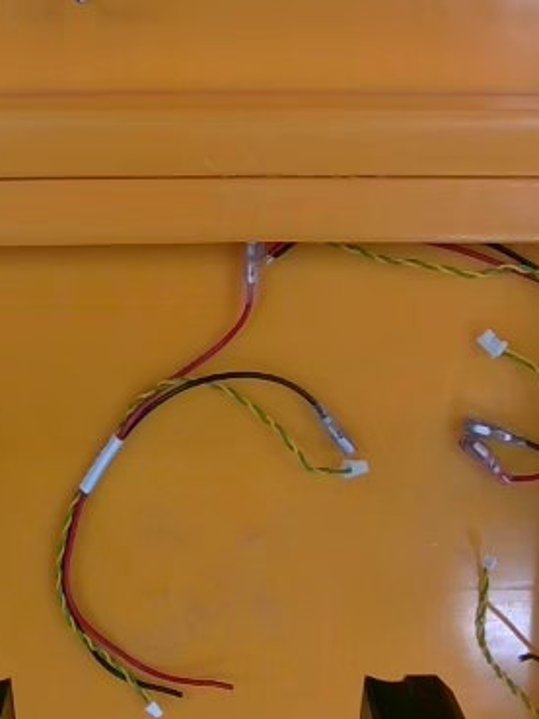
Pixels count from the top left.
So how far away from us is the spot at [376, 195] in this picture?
Approx. 18.1 cm.

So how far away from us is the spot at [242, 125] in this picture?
Approx. 17.2 cm.

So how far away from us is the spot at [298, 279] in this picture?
Approx. 24.9 cm.

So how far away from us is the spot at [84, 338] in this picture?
Approx. 24.6 cm.

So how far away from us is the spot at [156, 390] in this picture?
Approx. 25.4 cm.

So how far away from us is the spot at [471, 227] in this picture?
Approx. 18.6 cm.

